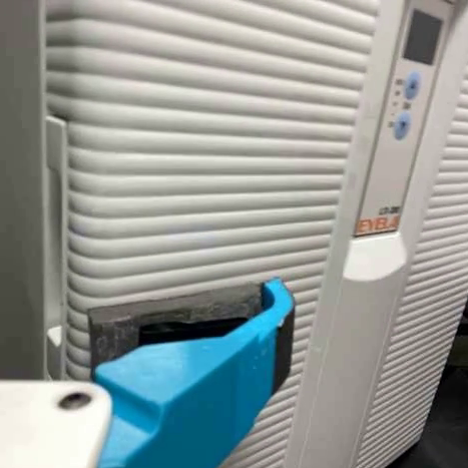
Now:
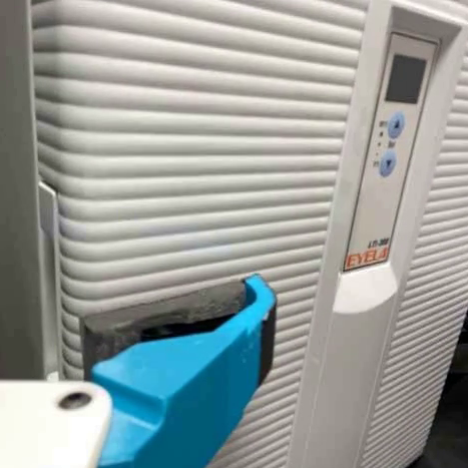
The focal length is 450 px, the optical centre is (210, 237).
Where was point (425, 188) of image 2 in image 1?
[437, 158]
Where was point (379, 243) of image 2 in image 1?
[390, 210]
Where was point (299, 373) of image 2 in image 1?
[306, 341]
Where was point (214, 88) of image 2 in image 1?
[236, 18]
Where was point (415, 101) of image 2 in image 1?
[431, 62]
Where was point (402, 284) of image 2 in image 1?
[410, 256]
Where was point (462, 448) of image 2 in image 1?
[459, 436]
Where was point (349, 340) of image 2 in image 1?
[356, 310]
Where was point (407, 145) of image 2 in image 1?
[421, 109]
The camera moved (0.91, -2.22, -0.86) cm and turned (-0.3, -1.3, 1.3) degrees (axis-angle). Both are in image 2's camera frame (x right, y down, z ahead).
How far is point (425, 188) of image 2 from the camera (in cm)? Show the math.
Same point in image 1: (437, 158)
Lens distortion: small
Without the rotation = (437, 158) rotated by (0.3, 1.3, -1.3) degrees = (448, 149)
Parallax in y = 149 - 188 = -39 px
Pixels from centre = 149 - 237 = -88 px
Depth = (focal length × move down - pixels from centre × move ahead) / parallax = (450 × (-2.22) - (-88) × (-0.86)) / (-39) = (-999 - 75.68) / (-39) = -1074.68 / (-39) = 27.6 cm
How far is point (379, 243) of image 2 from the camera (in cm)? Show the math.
Same point in image 1: (390, 210)
Lens distortion: small
Without the rotation = (390, 210) rotated by (0.3, 1.3, -1.3) degrees = (401, 203)
Parallax in y = 203 - 243 = -40 px
Pixels from centre = 203 - 237 = -34 px
Depth = (focal length × move down - pixels from centre × move ahead) / parallax = (450 × (-2.22) - (-34) × (-0.86)) / (-40) = (-999 - 29.24) / (-40) = -1028.24 / (-40) = 25.7 cm
